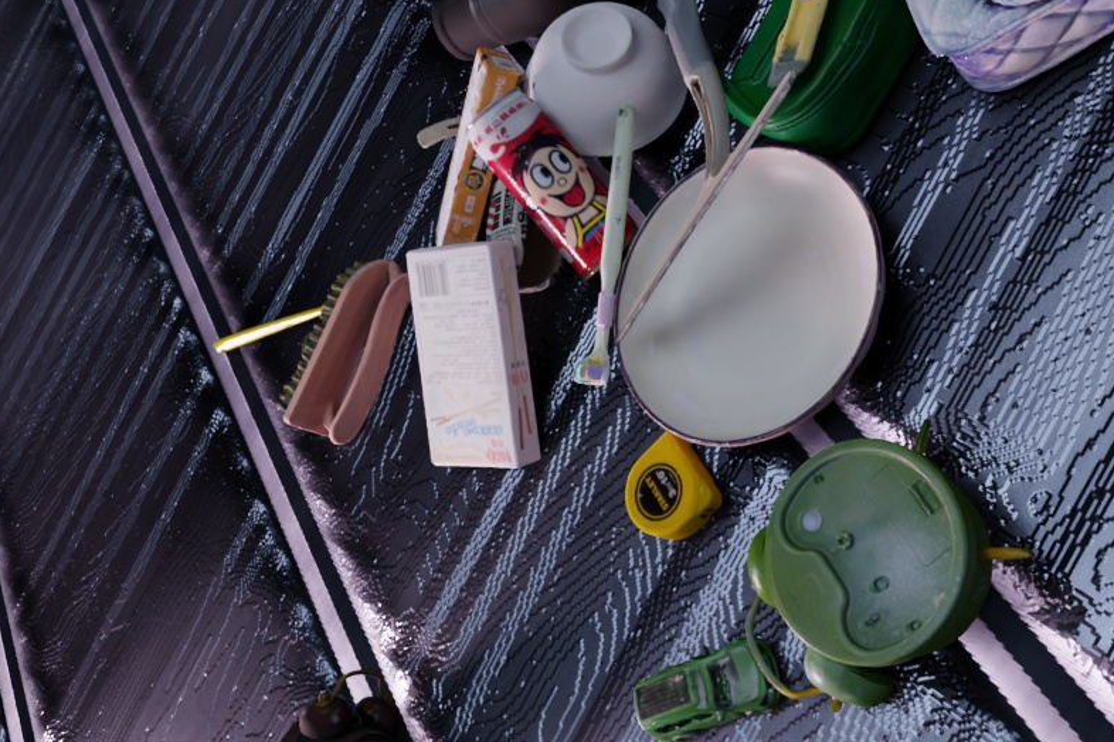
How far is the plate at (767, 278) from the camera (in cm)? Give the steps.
Opposite edges: (753, 147), (753, 443)
Actual span across the view ~ 18.4 cm
Apparent span = 443 - 147 = 296 px
Focal length ~ 1300 px
Depth = focal length * actual span / apparent span = 1300 * 18.4 / 296 = 80.8 cm
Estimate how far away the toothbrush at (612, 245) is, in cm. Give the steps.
Opposite edges: (626, 106), (590, 386)
Actual span across the view ~ 18.5 cm
Apparent span = sqrt((626 - 590)**2 + (386 - 106)**2) = 282 px
Depth = focal length * actual span / apparent span = 1300 * 18.5 / 282 = 85.3 cm
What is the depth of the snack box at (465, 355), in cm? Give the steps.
Opposite edges: (458, 244), (487, 468)
Actual span across the view ~ 15.9 cm
Apparent span = sqrt((487 - 458)**2 + (468 - 244)**2) = 226 px
Depth = focal length * actual span / apparent span = 1300 * 15.9 / 226 = 91.5 cm
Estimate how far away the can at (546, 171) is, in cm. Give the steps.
Opposite edges: (476, 115), (601, 259)
Actual span across the view ~ 13.0 cm
Apparent span = sqrt((601 - 476)**2 + (259 - 115)**2) = 191 px
Depth = focal length * actual span / apparent span = 1300 * 13.0 / 191 = 88.5 cm
